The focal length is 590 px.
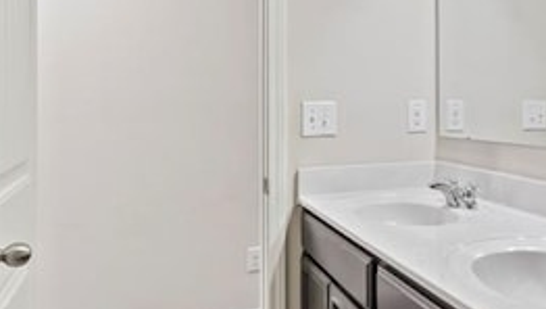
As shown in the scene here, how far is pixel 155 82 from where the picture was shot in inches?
119

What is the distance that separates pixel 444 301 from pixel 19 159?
3.49 ft

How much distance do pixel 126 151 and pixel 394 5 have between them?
1.54 metres

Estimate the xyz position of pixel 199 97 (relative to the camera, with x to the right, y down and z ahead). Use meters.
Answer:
(-0.33, -0.29, 3.08)

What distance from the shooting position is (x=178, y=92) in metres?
3.06

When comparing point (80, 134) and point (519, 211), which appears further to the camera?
point (80, 134)

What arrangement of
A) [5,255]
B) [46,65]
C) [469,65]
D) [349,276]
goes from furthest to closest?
[46,65], [469,65], [349,276], [5,255]

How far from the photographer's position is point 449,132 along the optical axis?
205cm

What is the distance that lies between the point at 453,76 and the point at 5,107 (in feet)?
4.36

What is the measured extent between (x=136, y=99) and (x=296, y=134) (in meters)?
1.24

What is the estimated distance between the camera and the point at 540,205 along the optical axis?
154 centimetres

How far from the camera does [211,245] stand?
3142 millimetres

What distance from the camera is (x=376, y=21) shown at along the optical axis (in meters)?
2.05

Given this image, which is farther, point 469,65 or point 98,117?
point 98,117

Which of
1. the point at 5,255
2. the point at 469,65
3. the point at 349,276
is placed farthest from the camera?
the point at 469,65

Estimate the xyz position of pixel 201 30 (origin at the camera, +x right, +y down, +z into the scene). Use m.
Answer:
(-0.33, -0.61, 3.04)

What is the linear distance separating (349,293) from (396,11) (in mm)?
1030

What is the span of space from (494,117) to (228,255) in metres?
1.74

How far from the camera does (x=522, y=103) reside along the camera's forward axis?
169 centimetres

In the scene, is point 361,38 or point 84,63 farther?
point 84,63

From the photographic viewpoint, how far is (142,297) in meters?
3.07

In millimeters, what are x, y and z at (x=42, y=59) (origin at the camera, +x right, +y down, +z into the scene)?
(-955, -429, 2903)

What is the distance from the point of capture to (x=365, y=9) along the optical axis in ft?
6.68
